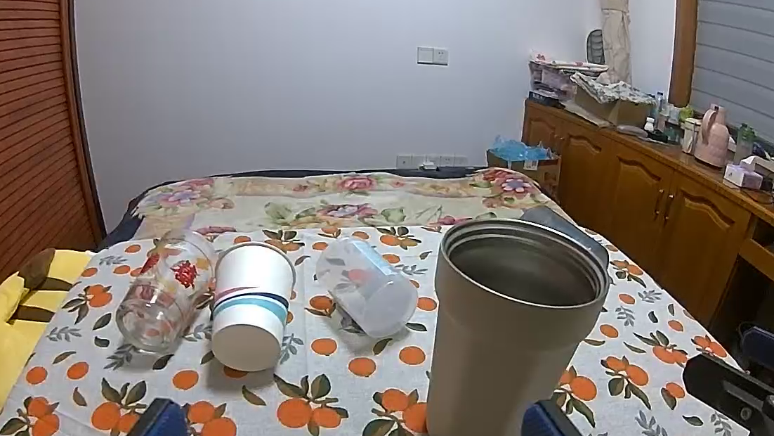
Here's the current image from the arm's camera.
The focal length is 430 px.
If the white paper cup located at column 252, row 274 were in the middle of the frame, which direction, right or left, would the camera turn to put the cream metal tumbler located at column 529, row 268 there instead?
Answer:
right
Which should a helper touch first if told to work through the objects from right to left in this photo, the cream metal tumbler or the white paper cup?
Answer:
the cream metal tumbler
